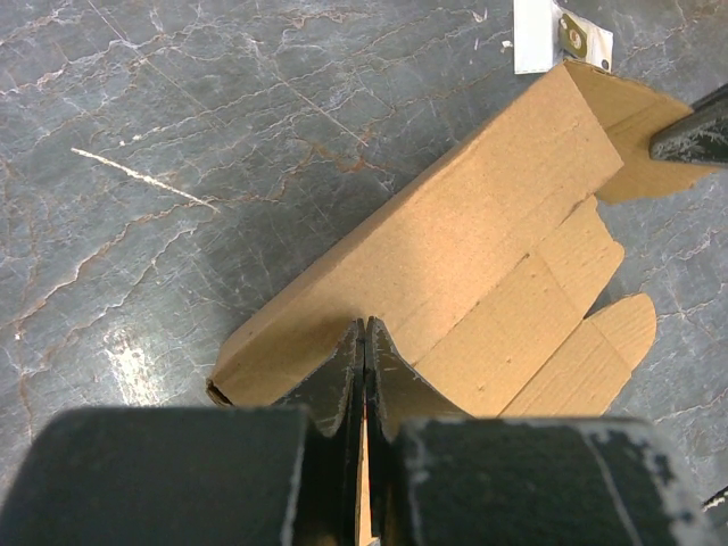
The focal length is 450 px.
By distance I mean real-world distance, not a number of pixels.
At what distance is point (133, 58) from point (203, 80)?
0.106ft

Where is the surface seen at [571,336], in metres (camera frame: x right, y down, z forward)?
(0.131, 0.041, 0.290)

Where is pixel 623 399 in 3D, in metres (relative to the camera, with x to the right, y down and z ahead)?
(0.174, 0.086, 0.304)

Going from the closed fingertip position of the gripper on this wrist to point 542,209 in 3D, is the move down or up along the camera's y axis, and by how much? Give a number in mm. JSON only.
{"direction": "up", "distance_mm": 44}

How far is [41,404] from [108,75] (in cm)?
15.4

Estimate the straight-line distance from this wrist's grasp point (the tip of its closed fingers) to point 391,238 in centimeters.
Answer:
3.4

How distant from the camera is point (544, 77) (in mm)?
172

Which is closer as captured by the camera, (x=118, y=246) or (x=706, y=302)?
(x=118, y=246)

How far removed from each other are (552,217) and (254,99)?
159 millimetres

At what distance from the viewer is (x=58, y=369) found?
19.7cm

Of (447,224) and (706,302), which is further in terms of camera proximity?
(706,302)

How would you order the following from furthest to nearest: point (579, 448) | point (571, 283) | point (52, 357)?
point (571, 283)
point (52, 357)
point (579, 448)

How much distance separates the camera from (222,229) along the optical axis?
0.732 feet

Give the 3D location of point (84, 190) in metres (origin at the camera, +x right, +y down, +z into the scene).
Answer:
(-0.132, -0.039, 0.204)

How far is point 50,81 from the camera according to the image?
0.660 ft

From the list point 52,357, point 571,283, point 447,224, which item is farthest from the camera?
point 571,283

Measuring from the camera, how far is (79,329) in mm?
201

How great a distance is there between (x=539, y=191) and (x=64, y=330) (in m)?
0.213

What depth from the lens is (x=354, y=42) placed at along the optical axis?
0.251m

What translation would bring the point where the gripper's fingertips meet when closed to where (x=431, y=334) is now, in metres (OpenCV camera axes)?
(0.024, 0.002, 0.011)

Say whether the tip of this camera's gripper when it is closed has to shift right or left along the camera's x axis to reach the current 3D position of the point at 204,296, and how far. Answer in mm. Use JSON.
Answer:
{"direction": "left", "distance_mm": 80}

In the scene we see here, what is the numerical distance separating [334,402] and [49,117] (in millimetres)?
206

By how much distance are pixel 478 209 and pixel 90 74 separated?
18.9 cm

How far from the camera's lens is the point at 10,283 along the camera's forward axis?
19.3 centimetres

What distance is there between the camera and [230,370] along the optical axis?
0.141 metres

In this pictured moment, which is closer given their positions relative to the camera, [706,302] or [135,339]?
[135,339]

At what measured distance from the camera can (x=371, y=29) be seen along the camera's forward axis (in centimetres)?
25.5
